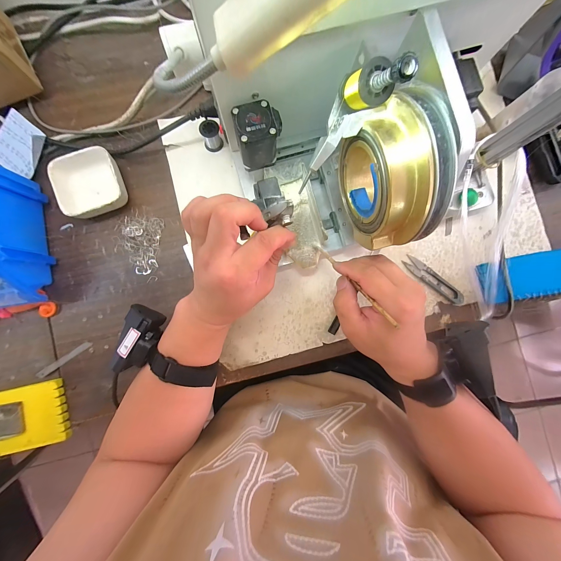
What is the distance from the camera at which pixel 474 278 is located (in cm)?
36.2

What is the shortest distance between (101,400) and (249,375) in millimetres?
210

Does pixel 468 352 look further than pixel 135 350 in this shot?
No

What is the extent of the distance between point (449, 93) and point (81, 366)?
49.5 centimetres

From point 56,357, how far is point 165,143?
342 mm

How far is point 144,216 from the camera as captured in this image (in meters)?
0.359

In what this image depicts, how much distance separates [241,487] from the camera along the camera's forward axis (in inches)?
8.66

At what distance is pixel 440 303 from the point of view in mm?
366

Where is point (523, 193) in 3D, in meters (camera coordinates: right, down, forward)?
(0.374, -0.133, 0.376)

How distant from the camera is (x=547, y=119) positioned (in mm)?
244

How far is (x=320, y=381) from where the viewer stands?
38.9cm

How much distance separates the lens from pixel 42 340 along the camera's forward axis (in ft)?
1.143

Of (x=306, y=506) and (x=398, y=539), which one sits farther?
(x=306, y=506)

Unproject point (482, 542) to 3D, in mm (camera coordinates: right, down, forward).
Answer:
(176, 229, 213)

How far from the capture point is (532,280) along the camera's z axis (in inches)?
14.21

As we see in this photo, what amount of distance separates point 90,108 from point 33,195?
159 millimetres

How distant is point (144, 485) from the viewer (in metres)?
0.250

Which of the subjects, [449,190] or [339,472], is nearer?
[449,190]

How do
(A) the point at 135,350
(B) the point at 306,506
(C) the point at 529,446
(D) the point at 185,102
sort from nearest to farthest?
(B) the point at 306,506 < (A) the point at 135,350 < (D) the point at 185,102 < (C) the point at 529,446

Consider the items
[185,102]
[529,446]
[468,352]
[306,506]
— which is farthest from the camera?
[529,446]

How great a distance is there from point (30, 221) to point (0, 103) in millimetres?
178

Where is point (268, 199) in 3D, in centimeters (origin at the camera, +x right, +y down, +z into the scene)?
(-1.1, -7.8, 23.4)

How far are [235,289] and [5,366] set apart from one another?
0.394 meters
